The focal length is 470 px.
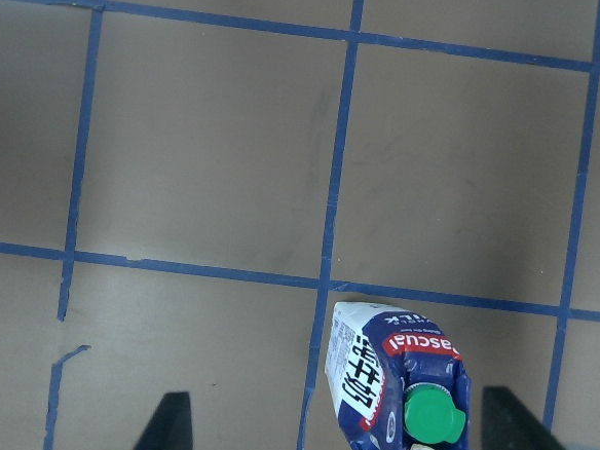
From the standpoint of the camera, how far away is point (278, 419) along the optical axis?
0.46 metres

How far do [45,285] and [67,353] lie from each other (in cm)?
6.9

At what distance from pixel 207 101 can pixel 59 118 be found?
141 millimetres

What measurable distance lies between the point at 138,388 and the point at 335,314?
0.20 metres

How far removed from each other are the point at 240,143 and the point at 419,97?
0.579 ft

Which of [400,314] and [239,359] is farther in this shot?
[239,359]

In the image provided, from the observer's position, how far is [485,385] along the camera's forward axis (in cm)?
46.6

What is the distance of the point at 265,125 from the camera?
1.484 ft

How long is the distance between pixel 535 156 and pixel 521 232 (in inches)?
2.94

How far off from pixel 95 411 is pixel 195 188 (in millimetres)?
237

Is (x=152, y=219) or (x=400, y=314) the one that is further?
(x=152, y=219)

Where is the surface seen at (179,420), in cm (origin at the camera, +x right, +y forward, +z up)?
(-3.3, 13.0, -5.4)

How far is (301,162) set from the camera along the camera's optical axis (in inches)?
17.88

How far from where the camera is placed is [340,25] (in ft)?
1.48

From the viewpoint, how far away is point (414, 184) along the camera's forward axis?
17.98 inches

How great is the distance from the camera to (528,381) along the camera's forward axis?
0.47 m

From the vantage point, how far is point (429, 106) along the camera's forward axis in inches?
17.87

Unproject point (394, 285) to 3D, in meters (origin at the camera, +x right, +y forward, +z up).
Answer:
(0.091, 0.460, -0.058)

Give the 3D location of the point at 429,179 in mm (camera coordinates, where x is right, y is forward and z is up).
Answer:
(125, 457, 44)

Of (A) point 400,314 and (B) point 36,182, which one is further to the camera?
(B) point 36,182

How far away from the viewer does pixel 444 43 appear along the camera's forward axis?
0.45 metres
